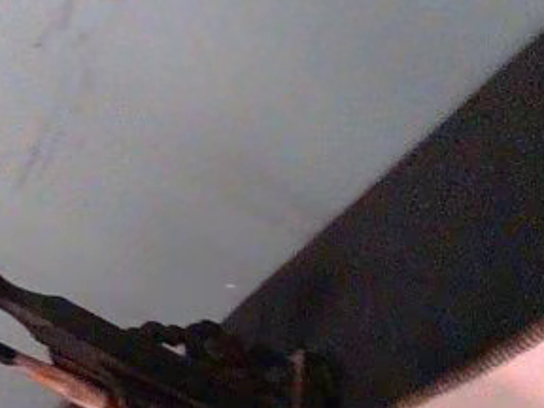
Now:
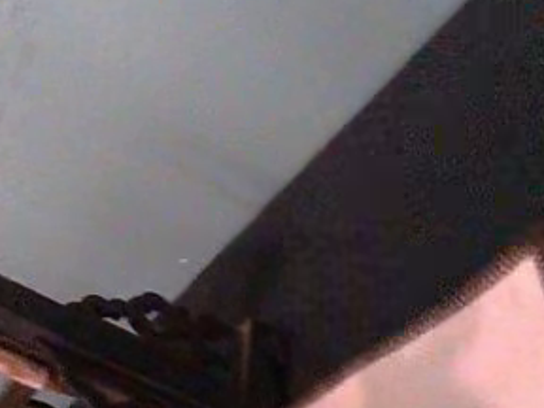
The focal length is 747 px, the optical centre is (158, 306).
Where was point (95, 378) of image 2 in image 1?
[152, 403]
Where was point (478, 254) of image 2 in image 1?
out of view
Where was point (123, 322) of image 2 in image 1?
[180, 348]
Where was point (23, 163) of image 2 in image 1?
[78, 185]
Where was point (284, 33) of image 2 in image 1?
[345, 66]
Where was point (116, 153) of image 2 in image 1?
[170, 179]
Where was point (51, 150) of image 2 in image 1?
[107, 173]
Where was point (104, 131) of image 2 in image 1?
[160, 156]
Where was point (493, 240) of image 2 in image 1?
out of view
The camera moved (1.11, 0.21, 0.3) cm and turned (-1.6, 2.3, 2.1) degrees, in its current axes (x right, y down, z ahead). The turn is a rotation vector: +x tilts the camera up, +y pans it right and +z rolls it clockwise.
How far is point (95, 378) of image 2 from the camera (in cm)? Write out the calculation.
In image 1: (152, 403)
Lens distortion: small
Corrected for the turn = (152, 403) rotated by (1.6, -2.3, -2.1) degrees = (125, 383)
Disparity in x = 125 - 95 = 30 px
Pixels from centre = 125 - 158 = -33 px
Depth = (focal length · move right - pixels from centre · move ahead) / disparity = (747 · 1.11 - (-33) · 0.3) / 30 = (829.17 - (-9.9)) / 30 = 839.07 / 30 = 28.0 cm
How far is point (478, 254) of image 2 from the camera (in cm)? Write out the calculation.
In image 1: out of view, so can't triangulate
Depth ≈ 24.8 cm
